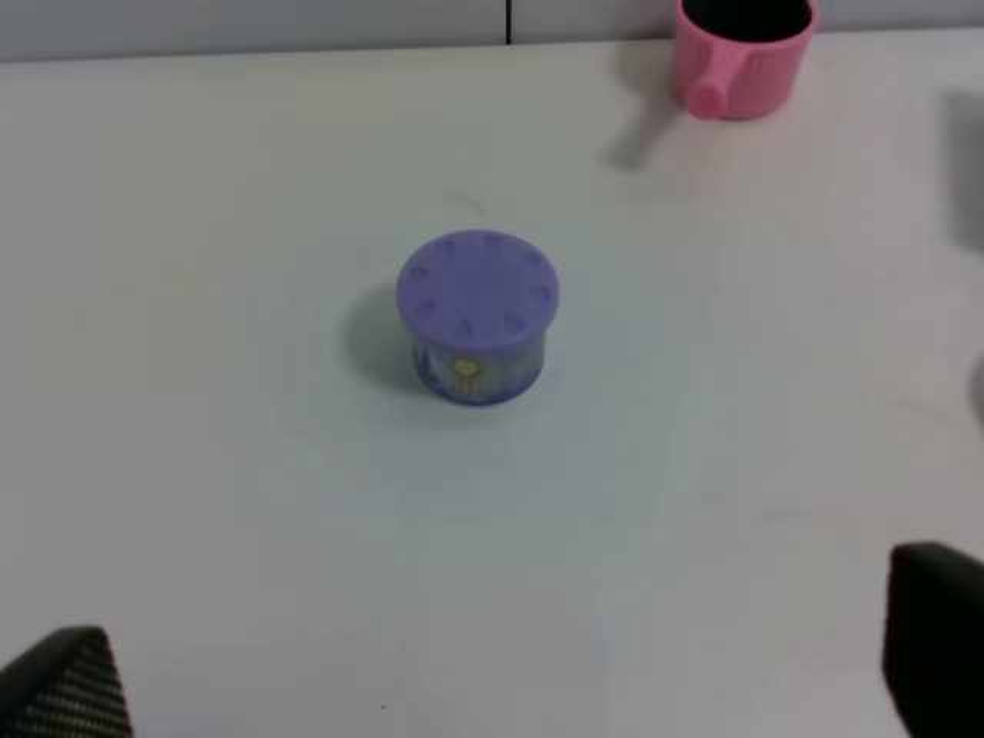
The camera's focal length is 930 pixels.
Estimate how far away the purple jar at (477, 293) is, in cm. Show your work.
Physical size ~ 7.9 cm
Opposite edges: (477, 229), (477, 405)
Size in the image = 405 - 229 = 176 px
Depth = focal length * physical size / size in the image = 930 * 7.9 / 176 = 41.7 cm
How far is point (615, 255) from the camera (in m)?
0.487
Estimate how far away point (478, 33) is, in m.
0.612
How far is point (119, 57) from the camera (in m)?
0.612
